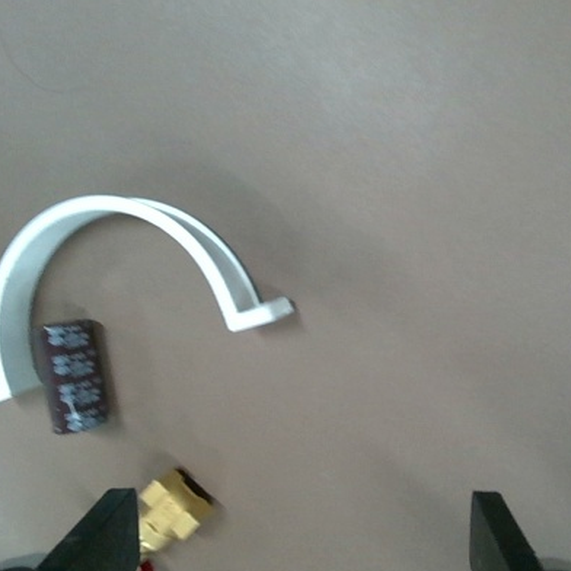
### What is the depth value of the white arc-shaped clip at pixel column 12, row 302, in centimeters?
Depth: 32.6 centimeters.

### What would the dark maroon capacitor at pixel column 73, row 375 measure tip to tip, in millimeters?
around 62 millimeters

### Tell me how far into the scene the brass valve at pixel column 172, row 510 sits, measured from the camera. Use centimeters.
That's 30.7 centimeters.

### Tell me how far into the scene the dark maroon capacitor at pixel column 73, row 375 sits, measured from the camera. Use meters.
Close to 0.311 meters.

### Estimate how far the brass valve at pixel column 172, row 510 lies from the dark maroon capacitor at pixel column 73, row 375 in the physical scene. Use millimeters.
It's about 92 millimeters.

